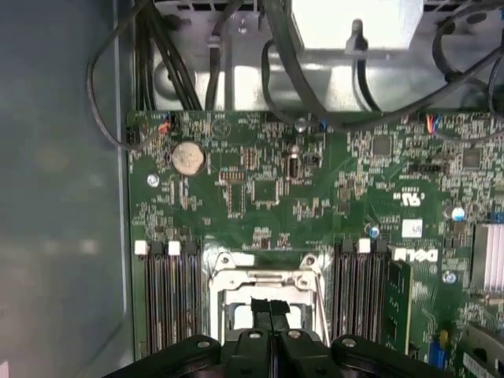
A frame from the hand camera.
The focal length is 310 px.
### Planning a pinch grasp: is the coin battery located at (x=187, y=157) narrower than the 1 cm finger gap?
Nope

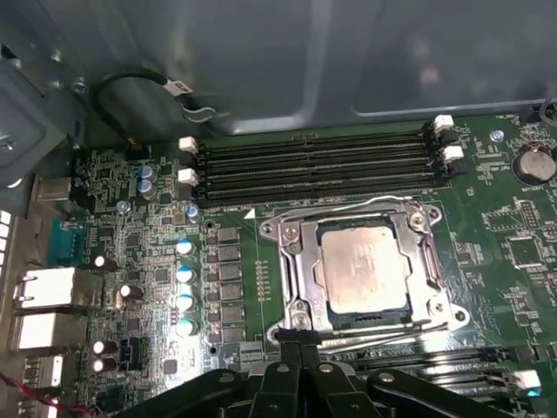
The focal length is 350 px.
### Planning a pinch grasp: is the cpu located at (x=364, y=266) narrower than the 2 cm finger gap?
Nope

